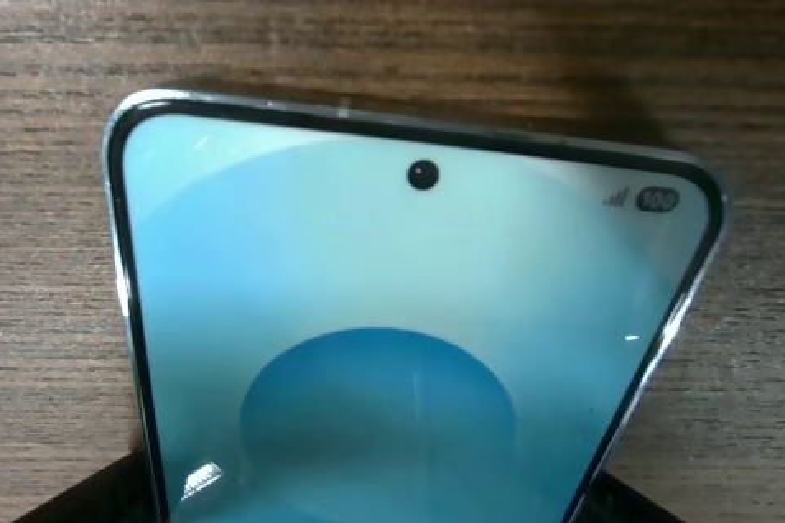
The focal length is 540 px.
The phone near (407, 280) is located 0.047 meters from the end effector's fingertips.
